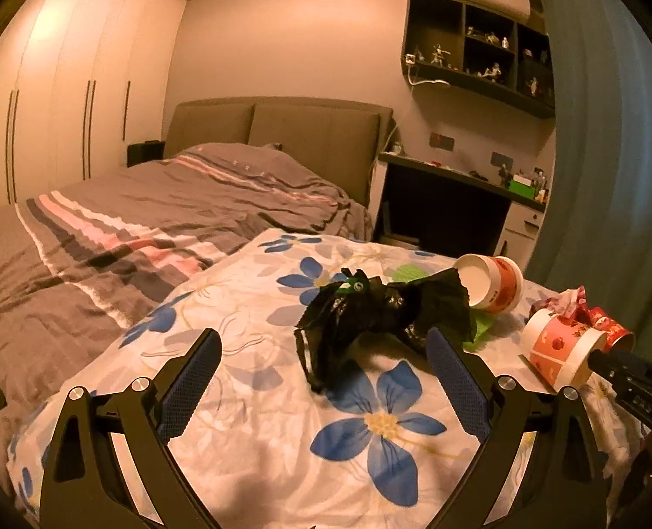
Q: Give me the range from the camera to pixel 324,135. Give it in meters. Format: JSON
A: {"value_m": 1.47}
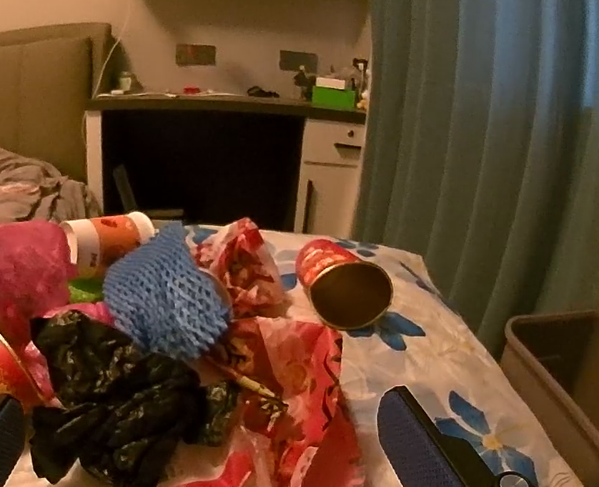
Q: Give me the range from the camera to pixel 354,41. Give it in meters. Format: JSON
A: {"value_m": 1.89}
